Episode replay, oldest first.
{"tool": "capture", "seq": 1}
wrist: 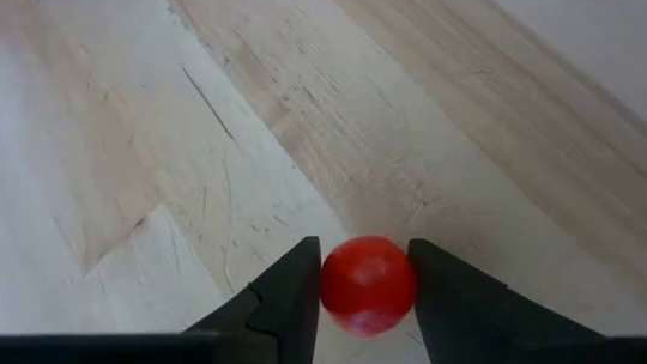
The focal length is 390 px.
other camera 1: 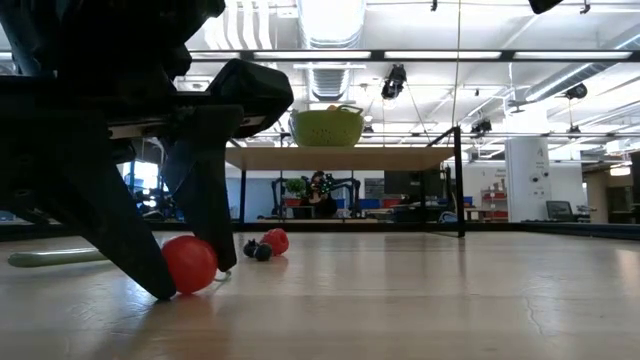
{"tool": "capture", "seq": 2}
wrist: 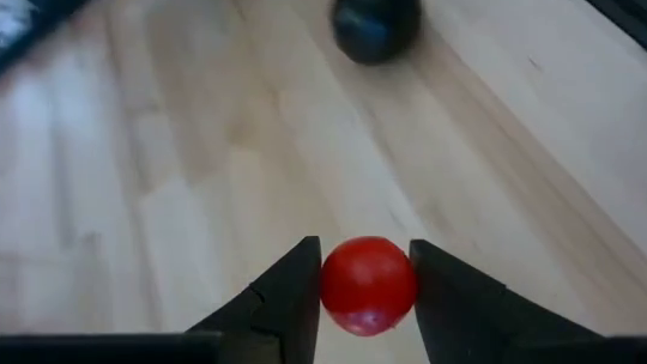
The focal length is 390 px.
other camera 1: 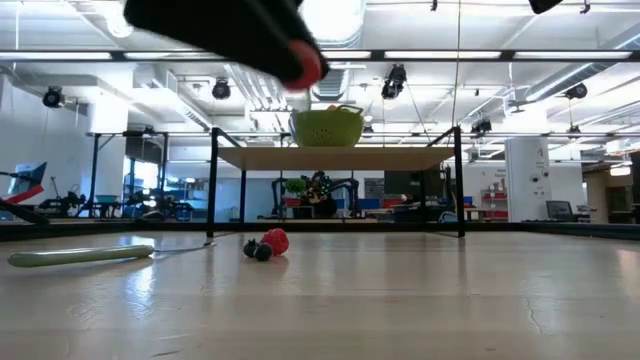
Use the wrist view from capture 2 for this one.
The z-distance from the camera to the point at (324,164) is 24.5 centimetres.
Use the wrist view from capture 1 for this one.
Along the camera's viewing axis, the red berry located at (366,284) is 8.9 centimetres out.
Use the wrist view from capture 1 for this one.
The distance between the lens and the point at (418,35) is 11.6 centimetres.
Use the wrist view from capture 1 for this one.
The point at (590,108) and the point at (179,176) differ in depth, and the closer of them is the point at (590,108).
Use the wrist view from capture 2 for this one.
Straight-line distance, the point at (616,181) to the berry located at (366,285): 15.7 centimetres.
